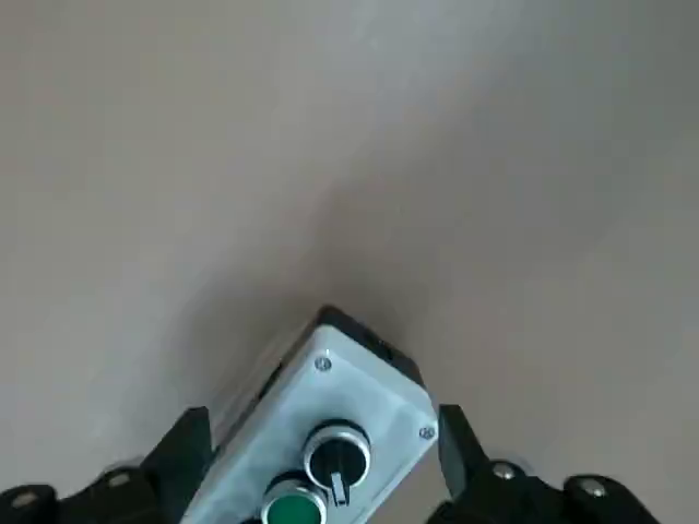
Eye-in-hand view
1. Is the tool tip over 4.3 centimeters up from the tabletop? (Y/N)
Y
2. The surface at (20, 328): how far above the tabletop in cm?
~0.0 centimeters
